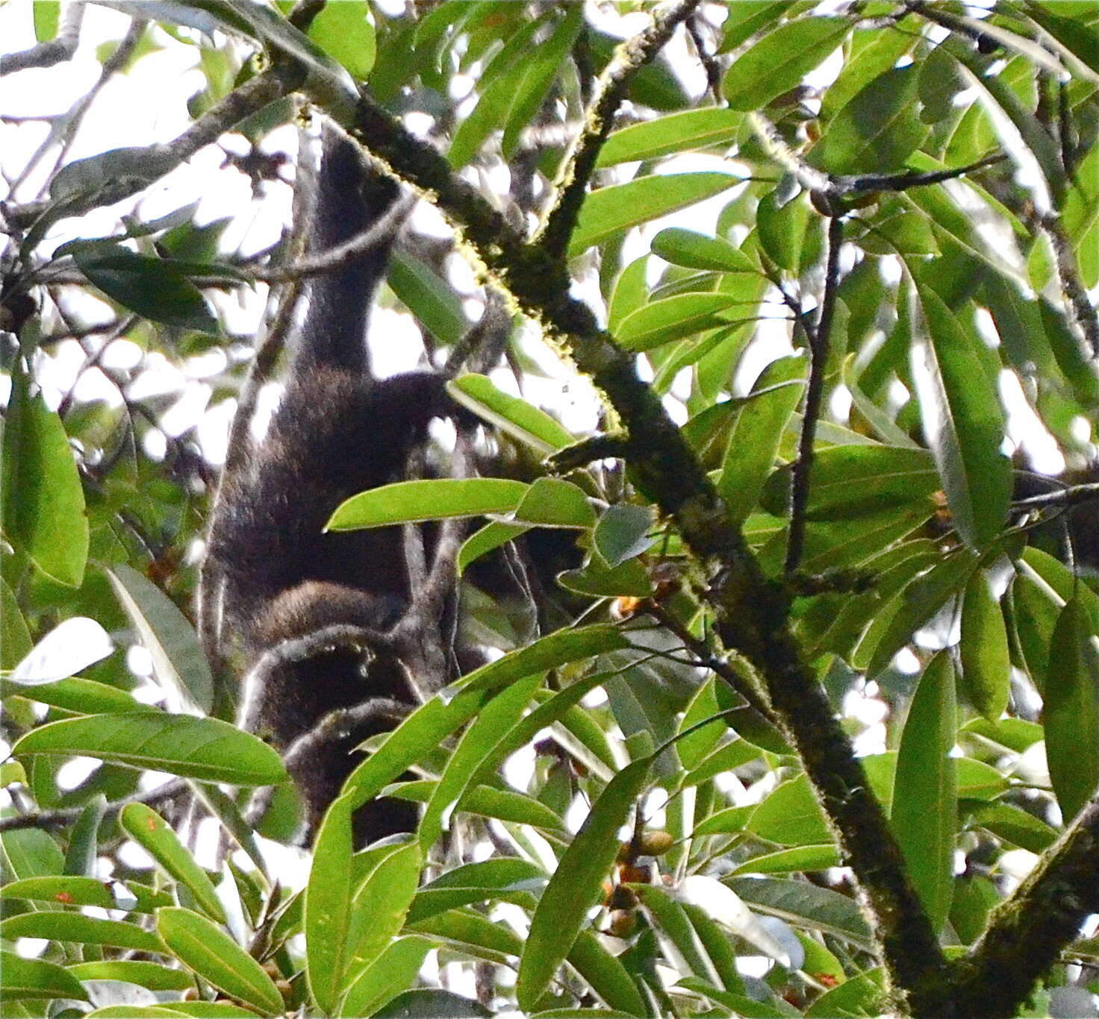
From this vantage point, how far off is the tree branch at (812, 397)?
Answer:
around 1.73 m
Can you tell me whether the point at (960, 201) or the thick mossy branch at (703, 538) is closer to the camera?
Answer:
the thick mossy branch at (703, 538)
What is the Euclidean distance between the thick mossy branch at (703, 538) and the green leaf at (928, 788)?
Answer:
around 0.34 m
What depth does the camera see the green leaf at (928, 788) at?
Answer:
around 1.83 m
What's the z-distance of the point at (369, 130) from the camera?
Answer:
around 1.79 m
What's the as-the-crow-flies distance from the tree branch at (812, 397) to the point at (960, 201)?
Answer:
around 0.41 m
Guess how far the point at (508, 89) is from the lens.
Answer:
around 2.19 m
